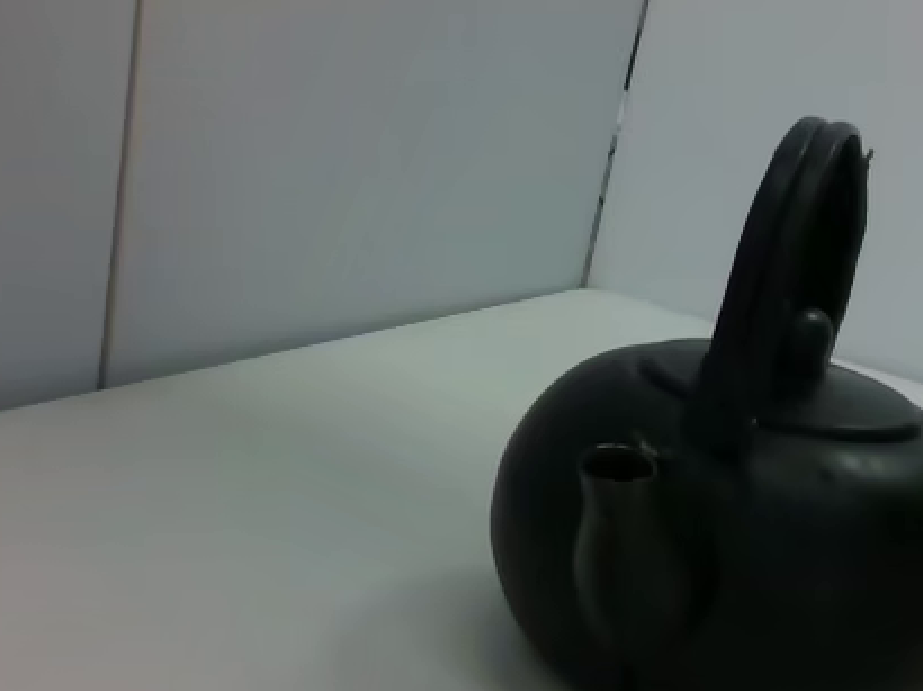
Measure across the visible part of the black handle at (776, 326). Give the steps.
Physical size: about 8.6 cm
Endpoints: (736, 453), (841, 125)
Size in the image = sqrt((841 - 736)^2 + (453 - 125)^2) = 344 px
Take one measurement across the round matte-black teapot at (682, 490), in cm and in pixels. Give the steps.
Physical size: about 11.5 cm
Endpoints: (495, 560), (910, 405)
Size in the image = sqrt((910 - 495)^2 + (560 - 405)^2) = 443 px
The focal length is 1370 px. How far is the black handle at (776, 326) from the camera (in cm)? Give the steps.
Distance = focal length * physical size / size in the image = 1370 * 8.6 / 344 = 34.2 cm
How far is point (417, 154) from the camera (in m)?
0.67
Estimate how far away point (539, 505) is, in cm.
35.4
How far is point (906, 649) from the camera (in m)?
0.33
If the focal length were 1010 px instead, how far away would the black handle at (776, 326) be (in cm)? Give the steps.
Distance = focal length * physical size / size in the image = 1010 * 8.6 / 344 = 25.2 cm
